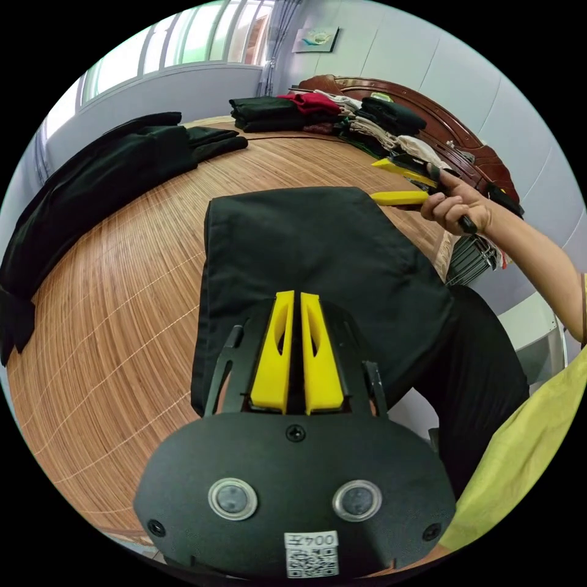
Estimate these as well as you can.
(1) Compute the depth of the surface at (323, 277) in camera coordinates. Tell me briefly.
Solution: 8.6 inches from the camera.
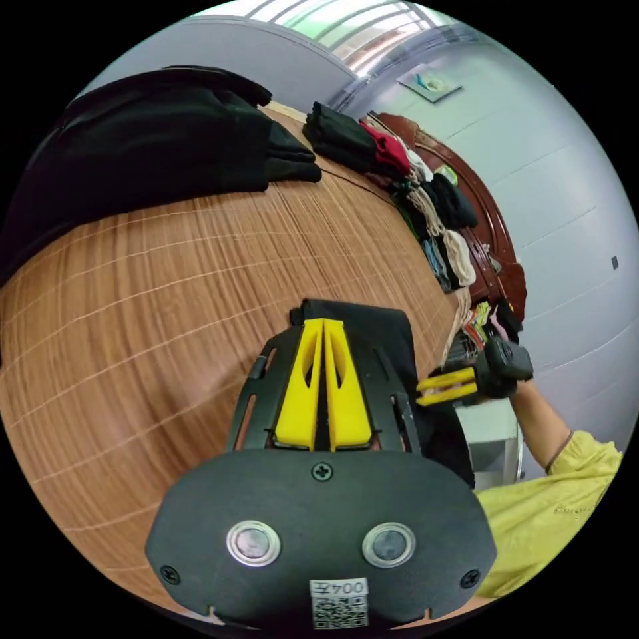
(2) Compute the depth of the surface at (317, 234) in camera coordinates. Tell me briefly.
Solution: 16.8 inches from the camera.
